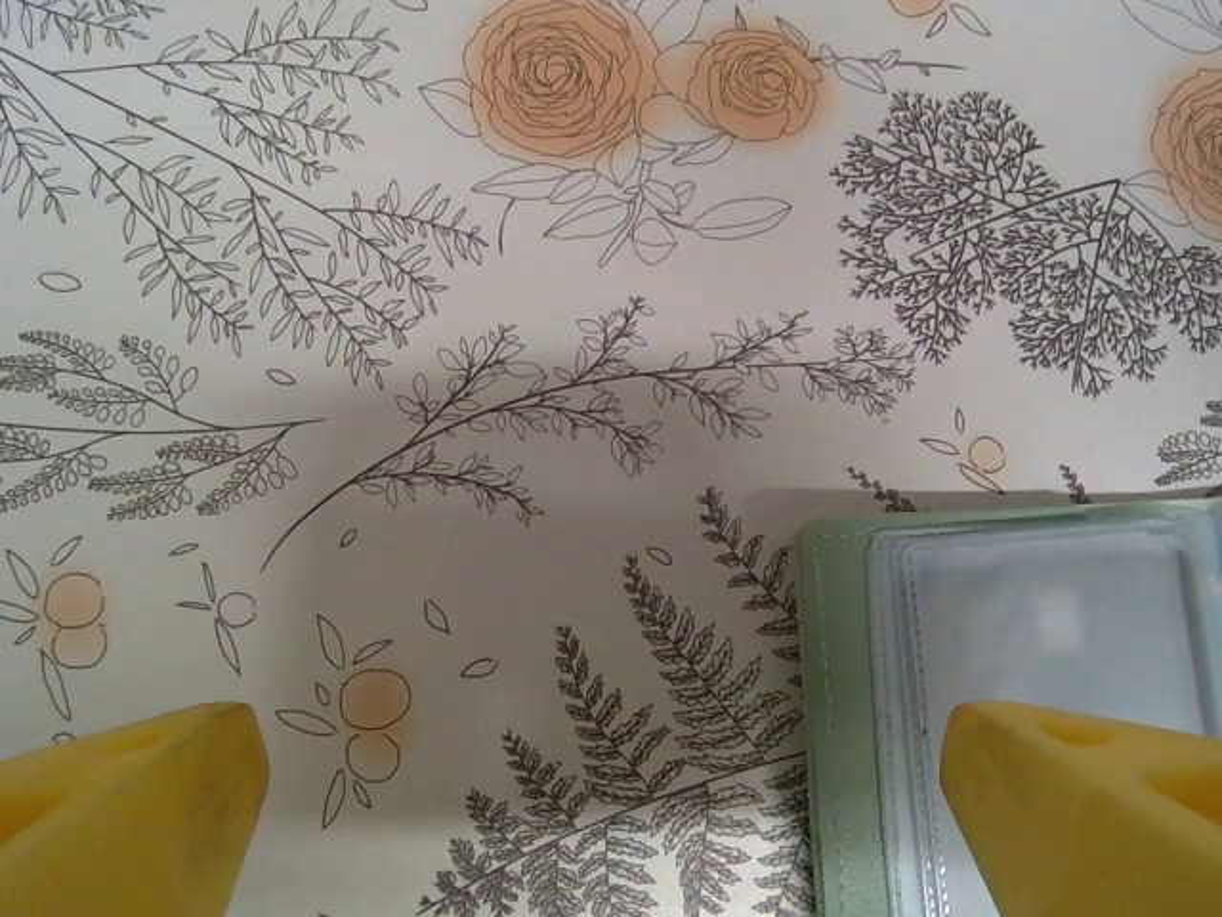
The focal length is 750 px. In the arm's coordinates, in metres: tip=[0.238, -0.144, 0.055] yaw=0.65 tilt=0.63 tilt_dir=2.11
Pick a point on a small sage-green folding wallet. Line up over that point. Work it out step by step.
Small sage-green folding wallet: pixel (1083, 610)
Spot straight below the gripper: (611, 688)
Error right in the picture ≈ 0.090 m
Error up in the picture ≈ 0.012 m
Picture right, in the arm's axes = (cos(yaw), sin(yaw)) = (cos(0.65), sin(0.65)) = (0.796, 0.605)
Picture up, in the arm's axes = (-sin(yaw), cos(yaw)) = (-0.605, 0.796)
Move = error right × picture right + error up × picture up = 0.090 × (0.796, 0.605) + 0.012 × (-0.605, 0.796) = (0.064, 0.064) m
New position = tip + move = (0.238, -0.144) + (0.064, 0.064) = (0.302, -0.080) m
Length of the move = √(0.064² + 0.064²) = 0.091 m
Already lined up (within 0.02 m)? 0.091 ≥ 0.02, so no
